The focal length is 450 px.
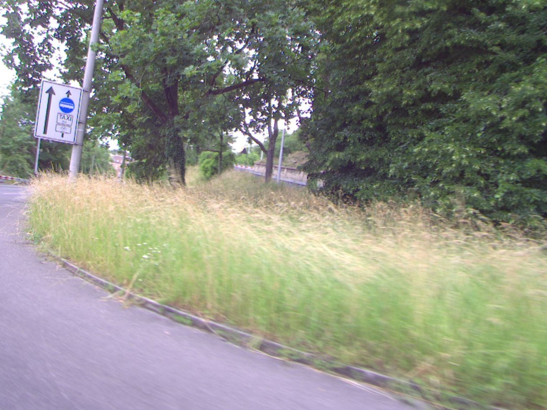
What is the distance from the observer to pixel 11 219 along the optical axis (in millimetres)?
11793

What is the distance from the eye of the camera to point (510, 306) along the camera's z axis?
4062 mm

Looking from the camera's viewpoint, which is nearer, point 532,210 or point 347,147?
point 532,210

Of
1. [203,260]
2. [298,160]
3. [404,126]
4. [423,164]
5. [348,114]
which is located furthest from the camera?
[298,160]

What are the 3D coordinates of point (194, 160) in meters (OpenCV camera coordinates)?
(-10.47, -5.68, 58.15)

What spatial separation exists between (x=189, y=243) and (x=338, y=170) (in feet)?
32.9

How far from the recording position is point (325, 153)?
1469 cm

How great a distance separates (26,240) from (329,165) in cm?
863

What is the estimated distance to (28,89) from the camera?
19.0 metres

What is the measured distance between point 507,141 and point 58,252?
943 cm

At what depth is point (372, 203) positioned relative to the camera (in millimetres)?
11813

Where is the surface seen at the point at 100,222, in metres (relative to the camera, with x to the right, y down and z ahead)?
(-2.55, 0.25, 6.30)

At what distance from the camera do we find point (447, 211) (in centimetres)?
1065

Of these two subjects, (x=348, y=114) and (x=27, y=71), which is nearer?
(x=348, y=114)

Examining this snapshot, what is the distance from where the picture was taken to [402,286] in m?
4.22

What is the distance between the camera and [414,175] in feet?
38.5

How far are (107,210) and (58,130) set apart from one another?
8.44 metres

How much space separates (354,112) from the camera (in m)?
13.6

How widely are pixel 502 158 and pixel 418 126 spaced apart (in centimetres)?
293

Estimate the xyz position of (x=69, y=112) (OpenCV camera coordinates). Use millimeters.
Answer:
(-6490, -2835, 13458)

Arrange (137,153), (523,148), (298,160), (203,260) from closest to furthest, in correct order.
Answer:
(203,260) → (523,148) → (137,153) → (298,160)

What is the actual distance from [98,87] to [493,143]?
46.1ft

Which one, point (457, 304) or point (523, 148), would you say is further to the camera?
point (523, 148)
